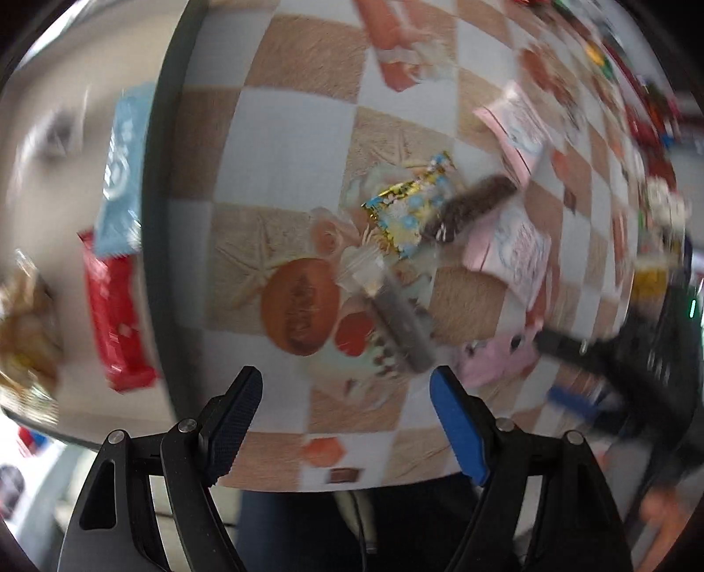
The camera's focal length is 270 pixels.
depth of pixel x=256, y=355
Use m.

approx. 0.129 m

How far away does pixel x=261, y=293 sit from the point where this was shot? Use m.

approx. 0.121 m

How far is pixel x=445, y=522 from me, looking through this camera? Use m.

approx. 0.210 m

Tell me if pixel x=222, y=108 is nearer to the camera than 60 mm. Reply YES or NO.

NO

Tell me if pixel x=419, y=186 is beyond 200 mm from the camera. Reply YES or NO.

NO

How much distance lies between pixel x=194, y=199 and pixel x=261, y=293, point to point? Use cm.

approx. 5.5 cm

